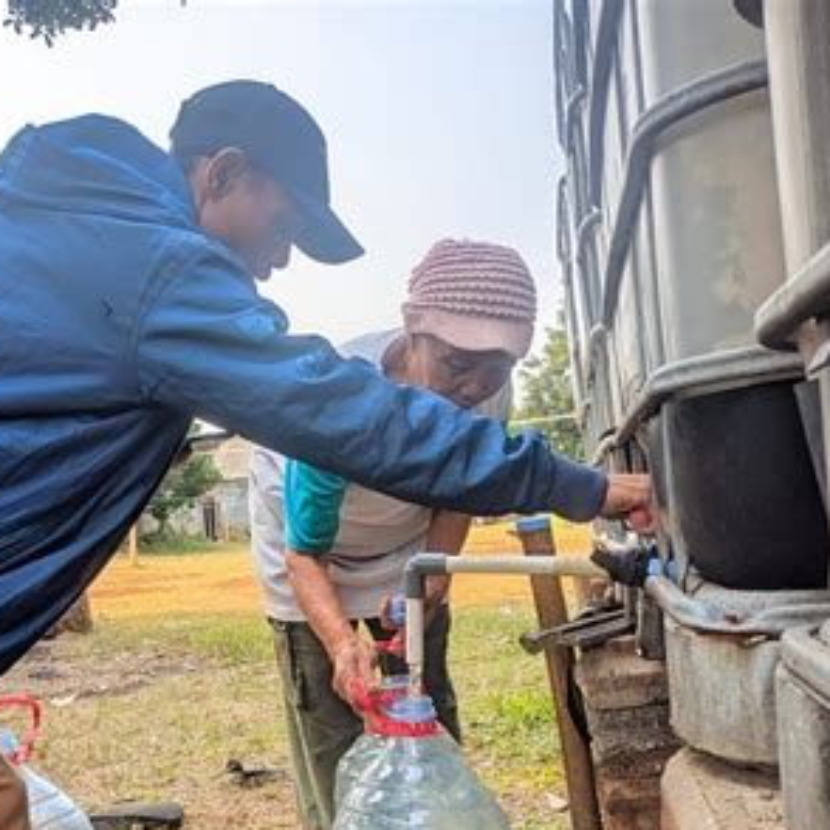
Q1. What is the depth value of the wooden post at pixel (x=563, y=690), in feet? Roughly is fine.
A1. approx. 9ft

Q2. How long is the black baseball cap at pixel (x=272, y=153) in actual size, in feet? Roughly is fine.
A2. approx. 1ft

Q3. Estimate the distance that separates the wooden post at pixel (x=563, y=690) and the black baseball cap at pixel (x=272, y=153). (Unit: feet) Roughly is fine.
A3. approx. 3ft

